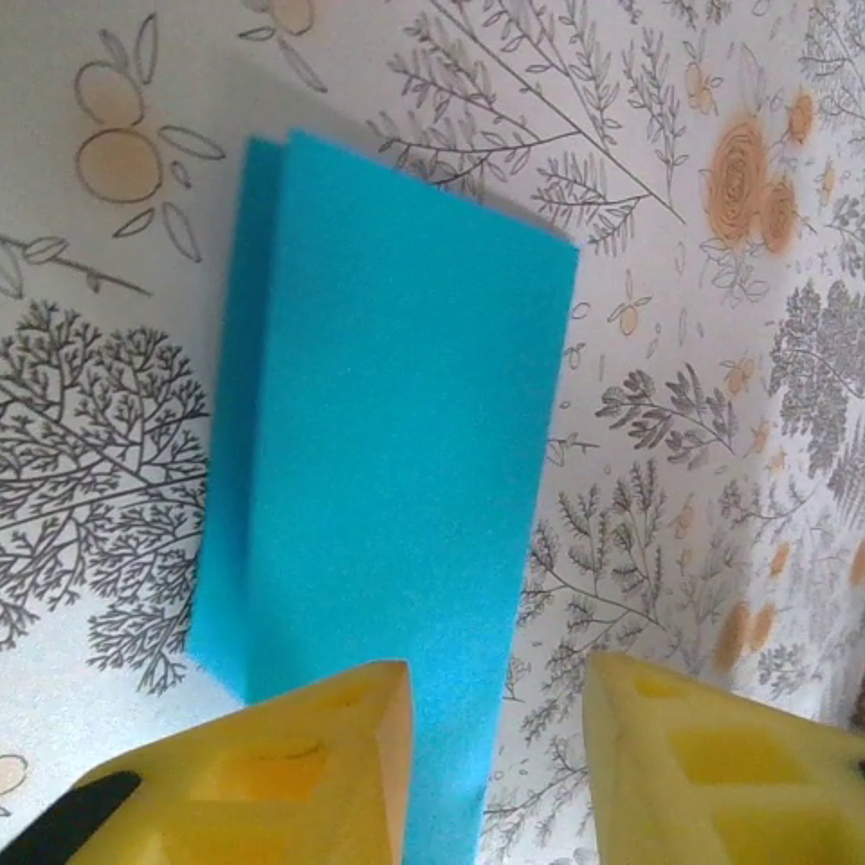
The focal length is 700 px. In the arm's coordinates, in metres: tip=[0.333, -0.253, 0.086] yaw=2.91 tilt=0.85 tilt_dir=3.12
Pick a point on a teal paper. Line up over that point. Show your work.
Teal paper: pixel (417, 314)
Where the gripper would land: (263, 557)
Error right in the picture ≈ 0.039 m
Error up in the picture ≈ 0.042 m
Picture right, in the arm's axes = (cos(yaw), sin(yaw)) = (cos(2.91), sin(2.91)) = (-0.973, 0.230)
Picture up, in the arm's axes = (-sin(yaw), cos(yaw)) = (-0.230, -0.973)
Move = error right × picture right + error up × picture up = 0.039 × (-0.973, 0.230) + 0.042 × (-0.230, -0.973) = (-0.048, -0.032) m
Target = tip + move = (0.333, -0.253) + (-0.048, -0.032) = (0.285, -0.285) m
Distance to move = √((-0.048)² + (-0.032)²) = 0.058 m
Lined up to begin with (within 0.02 m)? 0.058 ≥ 0.02, so no
